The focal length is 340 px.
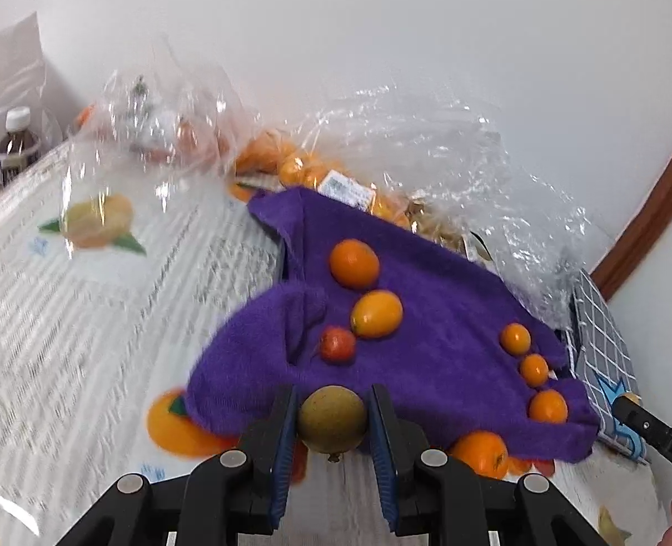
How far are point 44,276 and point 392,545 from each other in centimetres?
25.5

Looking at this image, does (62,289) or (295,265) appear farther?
(295,265)

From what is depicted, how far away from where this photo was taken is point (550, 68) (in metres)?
0.386

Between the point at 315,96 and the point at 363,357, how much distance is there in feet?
1.153

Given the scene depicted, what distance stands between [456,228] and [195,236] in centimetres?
30.3

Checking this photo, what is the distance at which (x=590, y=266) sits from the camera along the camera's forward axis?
0.637m

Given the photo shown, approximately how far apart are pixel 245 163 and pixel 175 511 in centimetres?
34.5

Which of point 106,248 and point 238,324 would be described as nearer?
point 238,324

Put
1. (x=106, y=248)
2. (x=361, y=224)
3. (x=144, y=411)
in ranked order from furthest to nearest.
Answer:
1. (x=361, y=224)
2. (x=106, y=248)
3. (x=144, y=411)

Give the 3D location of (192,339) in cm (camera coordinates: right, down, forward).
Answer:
(-8.2, 3.7, 18.0)

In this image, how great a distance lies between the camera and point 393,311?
238mm

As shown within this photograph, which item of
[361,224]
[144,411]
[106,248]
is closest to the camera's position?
[144,411]

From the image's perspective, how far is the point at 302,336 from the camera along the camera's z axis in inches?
8.29

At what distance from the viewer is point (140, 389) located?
0.142 m

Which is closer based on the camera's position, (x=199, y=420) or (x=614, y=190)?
(x=199, y=420)

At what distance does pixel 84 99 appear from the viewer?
0.359 m

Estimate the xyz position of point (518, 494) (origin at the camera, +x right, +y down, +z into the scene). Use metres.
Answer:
(0.043, 0.050, 0.058)

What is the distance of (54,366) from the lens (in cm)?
12.4

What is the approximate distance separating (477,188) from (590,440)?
1.096 ft

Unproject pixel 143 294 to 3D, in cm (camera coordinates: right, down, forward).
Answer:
(-11.7, 1.1, 18.5)

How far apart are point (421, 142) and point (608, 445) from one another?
468mm

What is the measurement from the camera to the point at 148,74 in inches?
9.90

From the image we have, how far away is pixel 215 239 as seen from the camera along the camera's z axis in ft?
0.841
